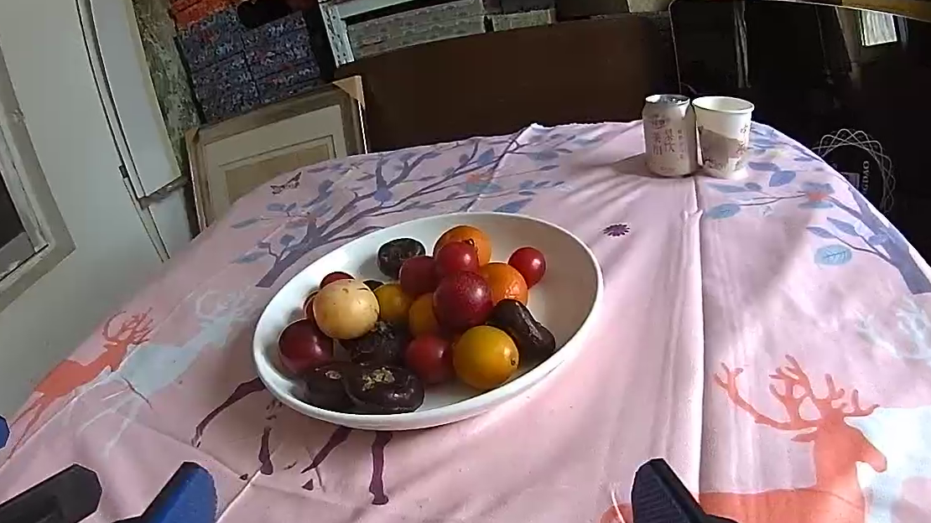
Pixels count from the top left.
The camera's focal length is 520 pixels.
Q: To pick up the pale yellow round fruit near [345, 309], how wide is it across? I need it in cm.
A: 4.5 centimetres
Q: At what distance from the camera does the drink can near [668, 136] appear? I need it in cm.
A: 51.4 centimetres
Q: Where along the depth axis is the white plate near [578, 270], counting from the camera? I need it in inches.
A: 14.5 inches
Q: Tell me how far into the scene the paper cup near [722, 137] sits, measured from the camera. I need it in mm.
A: 477 millimetres
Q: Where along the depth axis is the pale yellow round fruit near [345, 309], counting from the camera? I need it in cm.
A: 33.2 centimetres
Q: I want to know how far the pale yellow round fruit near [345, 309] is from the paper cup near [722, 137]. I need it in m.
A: 0.450 metres
